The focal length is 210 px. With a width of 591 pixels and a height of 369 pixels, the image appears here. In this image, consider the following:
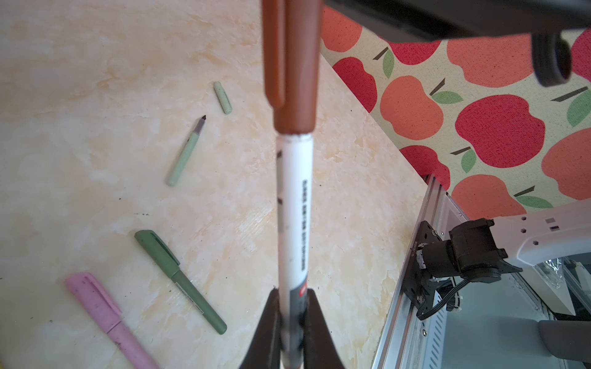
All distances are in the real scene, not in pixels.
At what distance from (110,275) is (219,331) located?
12.2 cm

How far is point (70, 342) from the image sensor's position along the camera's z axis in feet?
0.578

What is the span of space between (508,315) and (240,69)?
0.853m

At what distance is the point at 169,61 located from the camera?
0.343m

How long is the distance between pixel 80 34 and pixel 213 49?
0.191 m

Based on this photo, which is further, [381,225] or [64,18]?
[381,225]

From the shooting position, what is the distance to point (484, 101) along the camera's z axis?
1.649 feet

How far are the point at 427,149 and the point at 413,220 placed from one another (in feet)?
0.823

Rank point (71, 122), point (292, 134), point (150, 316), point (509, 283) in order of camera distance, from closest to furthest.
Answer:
1. point (292, 134)
2. point (150, 316)
3. point (71, 122)
4. point (509, 283)

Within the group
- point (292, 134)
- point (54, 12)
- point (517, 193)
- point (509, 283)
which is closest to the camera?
point (292, 134)

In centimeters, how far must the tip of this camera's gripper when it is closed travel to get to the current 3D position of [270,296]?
1.2

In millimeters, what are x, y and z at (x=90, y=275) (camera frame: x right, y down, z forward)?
(-186, 83, 192)

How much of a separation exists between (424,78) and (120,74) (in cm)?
66.4

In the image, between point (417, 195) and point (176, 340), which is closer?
point (176, 340)

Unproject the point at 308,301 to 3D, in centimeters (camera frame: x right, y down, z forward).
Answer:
(0.7, 4.5, 8.1)

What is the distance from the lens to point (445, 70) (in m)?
0.520

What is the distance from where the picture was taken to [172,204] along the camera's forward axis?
0.845 ft

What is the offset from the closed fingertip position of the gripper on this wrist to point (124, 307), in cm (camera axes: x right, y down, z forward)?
(-16.0, 6.5, 10.6)

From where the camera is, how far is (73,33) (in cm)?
28.5

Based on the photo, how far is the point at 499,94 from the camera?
1.586ft

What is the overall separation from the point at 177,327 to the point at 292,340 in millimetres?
199

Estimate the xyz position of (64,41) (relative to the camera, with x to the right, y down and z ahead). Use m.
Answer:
(-0.302, -0.173, 0.275)

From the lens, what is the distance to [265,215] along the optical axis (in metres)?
0.313

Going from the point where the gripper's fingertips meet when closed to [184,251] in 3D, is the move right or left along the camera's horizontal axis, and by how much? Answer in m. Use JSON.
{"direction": "left", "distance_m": 0.125}

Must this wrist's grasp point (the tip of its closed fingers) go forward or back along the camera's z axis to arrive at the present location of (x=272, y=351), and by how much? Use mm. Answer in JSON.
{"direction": "back", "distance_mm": 33}

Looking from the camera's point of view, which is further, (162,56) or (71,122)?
(162,56)

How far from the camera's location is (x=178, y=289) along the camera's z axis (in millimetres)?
226
